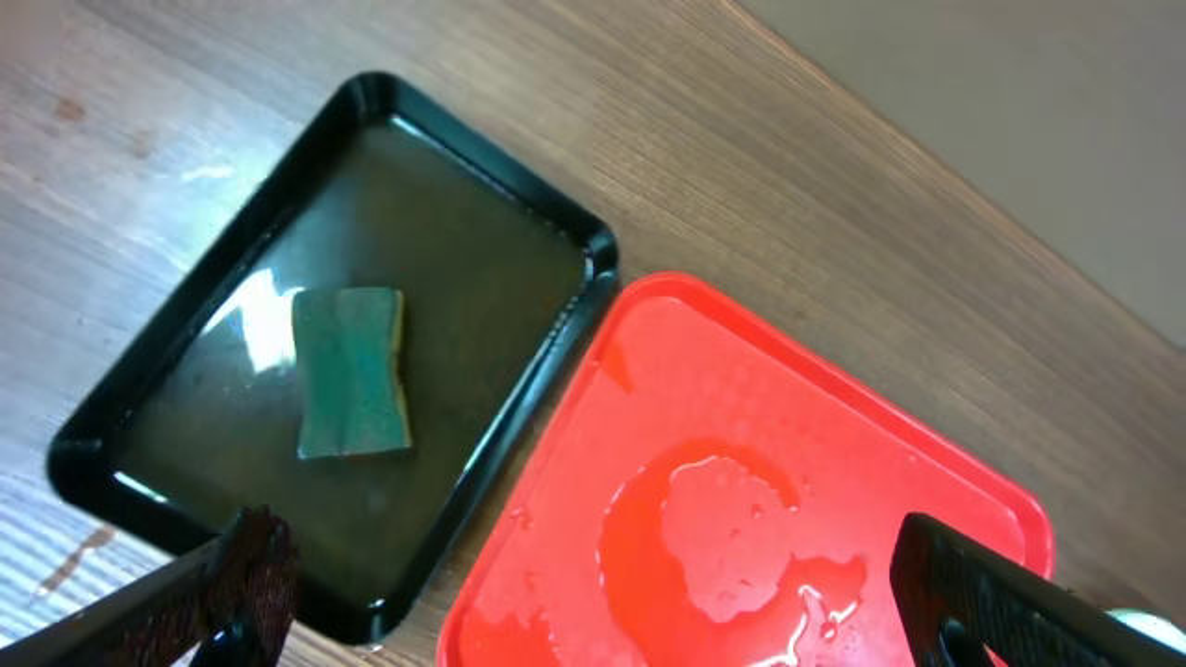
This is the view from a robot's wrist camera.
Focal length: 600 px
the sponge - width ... 5.0 centimeters.
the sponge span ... 9.0 centimeters.
